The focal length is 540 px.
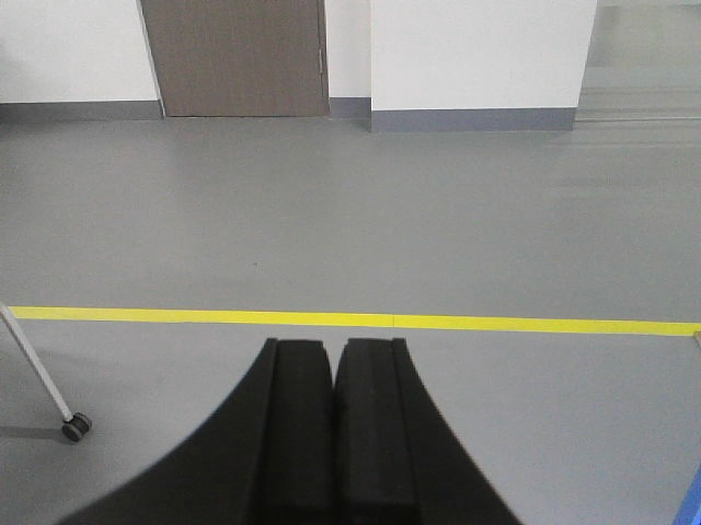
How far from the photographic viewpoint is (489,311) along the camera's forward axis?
58.85 inches

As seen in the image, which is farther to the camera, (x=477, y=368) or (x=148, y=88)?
(x=148, y=88)

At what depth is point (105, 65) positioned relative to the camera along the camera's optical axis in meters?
2.943

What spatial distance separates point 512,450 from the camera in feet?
3.659

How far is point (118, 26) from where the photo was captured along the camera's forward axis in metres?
2.830

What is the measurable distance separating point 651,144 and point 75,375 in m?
2.376

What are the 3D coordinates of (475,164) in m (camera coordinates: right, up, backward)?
(0.591, 0.314, -2.318)

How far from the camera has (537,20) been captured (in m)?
2.384

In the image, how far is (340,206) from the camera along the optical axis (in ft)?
6.767

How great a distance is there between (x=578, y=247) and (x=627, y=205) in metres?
0.373

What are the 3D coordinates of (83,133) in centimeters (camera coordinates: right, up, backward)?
(-136.0, 55.9, -293.2)

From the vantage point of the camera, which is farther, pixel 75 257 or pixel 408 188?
pixel 408 188

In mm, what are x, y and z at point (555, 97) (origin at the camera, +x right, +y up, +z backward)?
(1017, 654, -2542)

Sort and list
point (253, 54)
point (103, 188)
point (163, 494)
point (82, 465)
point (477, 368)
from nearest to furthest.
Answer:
point (163, 494)
point (82, 465)
point (477, 368)
point (103, 188)
point (253, 54)

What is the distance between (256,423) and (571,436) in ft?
3.973

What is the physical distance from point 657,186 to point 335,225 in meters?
1.224

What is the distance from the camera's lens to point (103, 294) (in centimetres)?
166.7

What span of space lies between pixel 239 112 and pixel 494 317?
6.697ft

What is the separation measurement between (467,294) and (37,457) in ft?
3.707

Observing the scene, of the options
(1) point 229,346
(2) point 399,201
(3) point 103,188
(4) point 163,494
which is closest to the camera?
(4) point 163,494

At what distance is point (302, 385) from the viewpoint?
0.372 ft

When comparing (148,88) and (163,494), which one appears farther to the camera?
(148,88)

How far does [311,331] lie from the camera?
1427 mm
